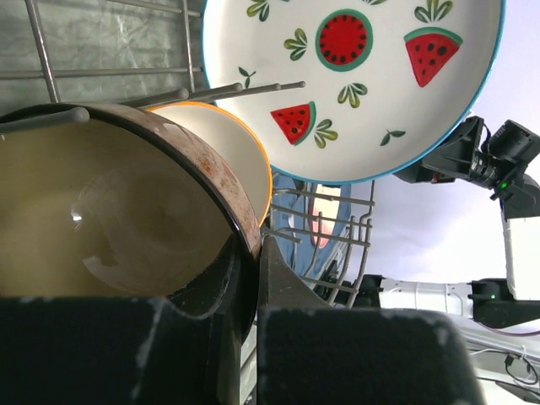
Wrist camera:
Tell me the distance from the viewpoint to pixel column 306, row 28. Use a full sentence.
From where the picture was taken, pixel column 306, row 28 is about 246 millimeters away.

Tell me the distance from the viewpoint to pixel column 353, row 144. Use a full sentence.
From where the picture was taken, pixel column 353, row 144 is about 260 millimeters away.

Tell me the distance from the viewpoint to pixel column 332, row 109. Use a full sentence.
From where the picture was taken, pixel column 332, row 109 is about 258 millimeters away.

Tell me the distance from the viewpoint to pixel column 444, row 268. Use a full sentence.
From where the picture was taken, pixel column 444, row 268 is about 1018 millimeters away.

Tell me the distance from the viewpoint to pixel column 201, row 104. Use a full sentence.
From where the picture was taken, pixel column 201, row 104 is about 201 millimeters away.

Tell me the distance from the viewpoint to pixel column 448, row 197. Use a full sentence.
From where the picture was taken, pixel column 448, row 197 is about 938 millimeters away.

